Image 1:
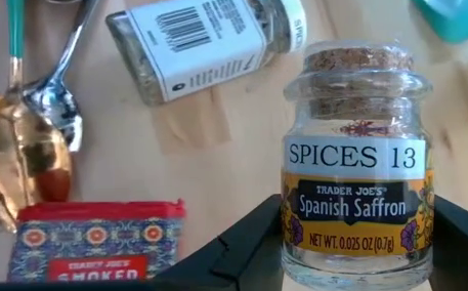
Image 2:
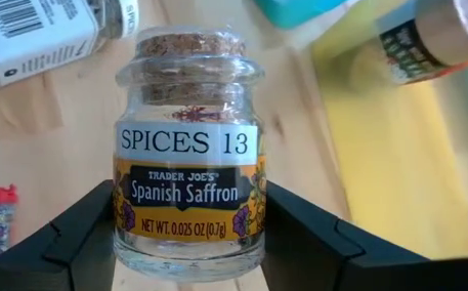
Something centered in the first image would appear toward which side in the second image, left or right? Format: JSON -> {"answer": "left"}
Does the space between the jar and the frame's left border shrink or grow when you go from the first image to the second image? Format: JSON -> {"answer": "shrink"}
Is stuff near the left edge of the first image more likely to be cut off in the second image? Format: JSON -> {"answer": "yes"}
